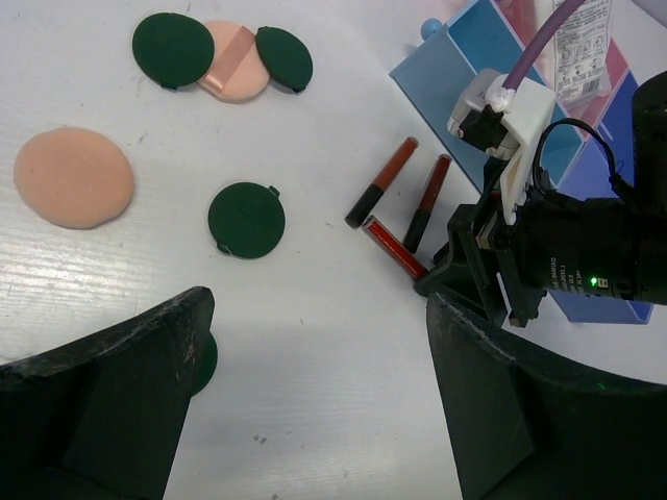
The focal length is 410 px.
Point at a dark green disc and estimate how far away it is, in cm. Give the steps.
Pixel: (172, 44)
Endpoints: (139, 26), (206, 71)
Span in pixels = √((206 - 139)² + (71 - 26)²) = 81 px
True span ≈ 5.0 cm
Depth = focal length × true span / span in pixels = 410 × 5.0 / 81 = 25.3 cm
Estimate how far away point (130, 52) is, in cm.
26.5
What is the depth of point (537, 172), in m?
0.244
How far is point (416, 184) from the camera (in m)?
0.368
